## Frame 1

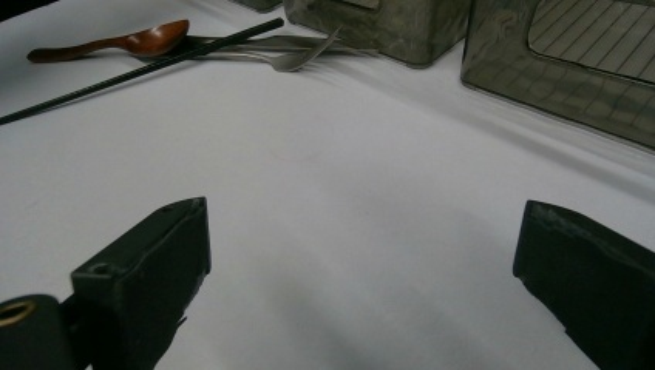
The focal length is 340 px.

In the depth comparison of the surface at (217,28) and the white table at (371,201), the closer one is the white table at (371,201).
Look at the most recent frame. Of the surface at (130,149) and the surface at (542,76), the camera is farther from the surface at (130,149).
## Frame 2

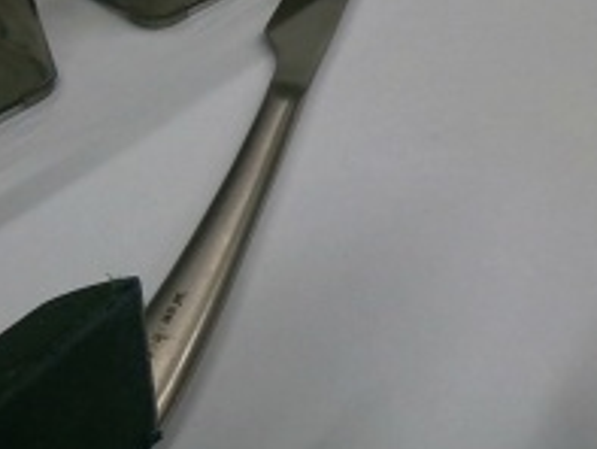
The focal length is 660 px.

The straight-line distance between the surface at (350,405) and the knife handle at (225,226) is 0.054 m.
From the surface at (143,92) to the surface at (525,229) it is 0.115 m.
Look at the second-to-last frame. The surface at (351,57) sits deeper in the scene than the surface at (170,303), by 0.173 m.
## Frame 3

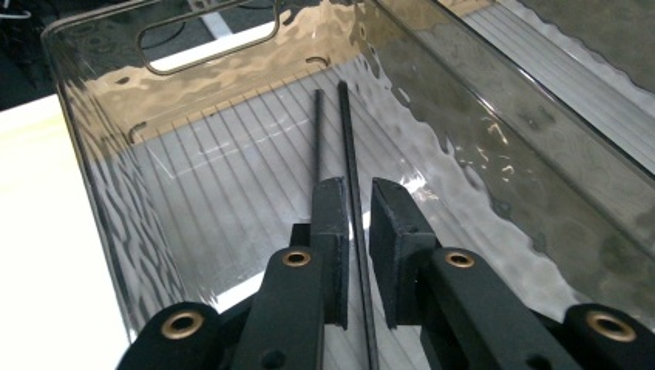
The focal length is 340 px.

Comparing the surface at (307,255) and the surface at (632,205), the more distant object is the surface at (632,205).
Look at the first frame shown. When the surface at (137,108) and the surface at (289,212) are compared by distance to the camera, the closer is the surface at (289,212).
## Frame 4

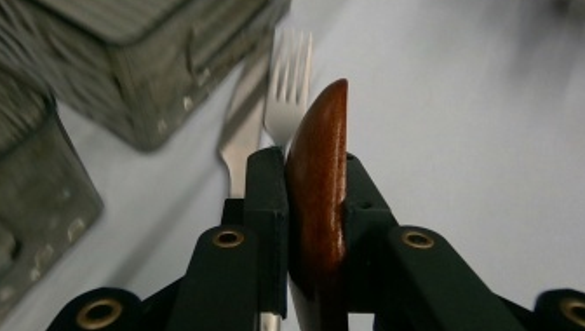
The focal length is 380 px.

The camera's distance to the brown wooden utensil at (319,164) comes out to 0.082 m.
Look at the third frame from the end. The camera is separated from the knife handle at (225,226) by 0.166 m.
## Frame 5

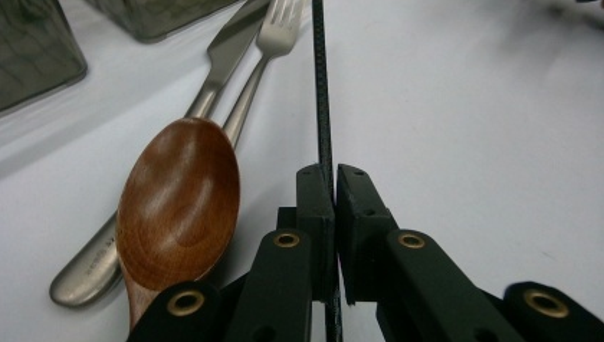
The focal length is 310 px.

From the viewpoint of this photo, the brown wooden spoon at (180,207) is 0.113 m away.
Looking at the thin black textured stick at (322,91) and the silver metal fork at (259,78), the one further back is the silver metal fork.
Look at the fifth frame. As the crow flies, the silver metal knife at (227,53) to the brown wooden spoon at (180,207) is 0.106 m.
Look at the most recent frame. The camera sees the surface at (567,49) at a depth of 0.259 m.
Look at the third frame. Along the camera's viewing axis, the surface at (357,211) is 0.196 m out.
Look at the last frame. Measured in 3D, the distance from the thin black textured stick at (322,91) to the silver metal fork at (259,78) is 0.065 m.
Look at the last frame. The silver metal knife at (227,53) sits 0.181 m from the camera.
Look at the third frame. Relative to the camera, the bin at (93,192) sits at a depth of 0.114 m.
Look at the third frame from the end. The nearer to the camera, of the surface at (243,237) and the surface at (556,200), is the surface at (556,200).
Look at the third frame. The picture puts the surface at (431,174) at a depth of 0.198 m.
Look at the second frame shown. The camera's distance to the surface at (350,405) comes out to 0.139 m.
